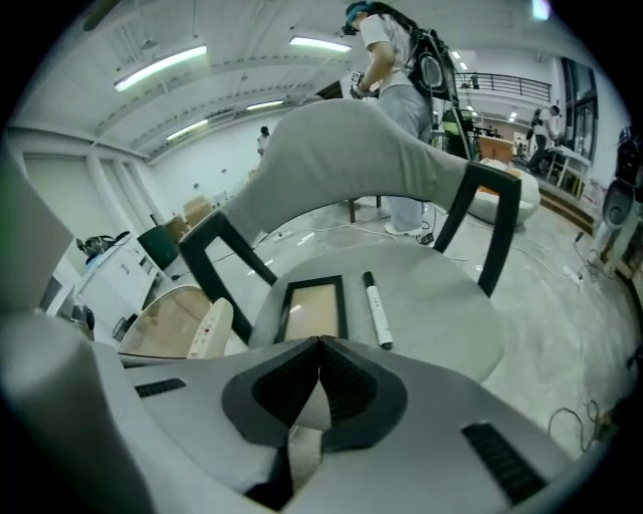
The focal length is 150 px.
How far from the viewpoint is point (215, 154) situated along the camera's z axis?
3895 mm

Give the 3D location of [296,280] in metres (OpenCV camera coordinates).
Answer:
(-0.055, 0.043, 0.335)

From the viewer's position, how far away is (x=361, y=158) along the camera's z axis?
0.332m

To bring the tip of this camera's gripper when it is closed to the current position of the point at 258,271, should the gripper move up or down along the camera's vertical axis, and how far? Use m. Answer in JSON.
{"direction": "up", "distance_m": 0.028}

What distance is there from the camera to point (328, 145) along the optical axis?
0.327 metres

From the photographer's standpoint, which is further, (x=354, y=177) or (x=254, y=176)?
(x=354, y=177)

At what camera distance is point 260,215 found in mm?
322

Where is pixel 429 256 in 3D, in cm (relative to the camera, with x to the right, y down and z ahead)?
(23.6, -1.0, 29.4)

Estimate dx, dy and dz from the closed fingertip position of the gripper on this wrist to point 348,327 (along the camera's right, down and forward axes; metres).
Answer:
(0.046, 0.045, 0.106)

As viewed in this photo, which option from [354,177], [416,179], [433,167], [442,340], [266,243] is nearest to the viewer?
[442,340]

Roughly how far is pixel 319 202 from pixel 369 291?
0.887 ft

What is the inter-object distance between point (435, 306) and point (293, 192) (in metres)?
0.383

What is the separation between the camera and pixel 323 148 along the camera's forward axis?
331mm

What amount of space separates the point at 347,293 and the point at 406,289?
0.105 m

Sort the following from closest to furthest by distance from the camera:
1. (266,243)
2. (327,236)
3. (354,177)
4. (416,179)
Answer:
1. (416,179)
2. (354,177)
3. (327,236)
4. (266,243)

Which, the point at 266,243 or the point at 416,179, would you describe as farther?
the point at 266,243

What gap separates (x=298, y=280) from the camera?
333 mm

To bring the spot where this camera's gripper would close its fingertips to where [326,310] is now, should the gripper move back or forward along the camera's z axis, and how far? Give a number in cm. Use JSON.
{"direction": "forward", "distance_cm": 14.0}

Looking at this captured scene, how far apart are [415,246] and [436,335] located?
0.730 feet

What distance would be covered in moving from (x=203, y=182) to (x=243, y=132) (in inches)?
88.39

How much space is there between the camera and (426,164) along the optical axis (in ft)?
0.845

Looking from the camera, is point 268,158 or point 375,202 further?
point 375,202

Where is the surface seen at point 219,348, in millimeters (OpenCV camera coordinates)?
(-103, 88, 124)

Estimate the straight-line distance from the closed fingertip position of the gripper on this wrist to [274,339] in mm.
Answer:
152

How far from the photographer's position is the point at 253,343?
0.239 meters

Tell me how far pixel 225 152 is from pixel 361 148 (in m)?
6.127

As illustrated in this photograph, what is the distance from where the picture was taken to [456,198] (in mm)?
233
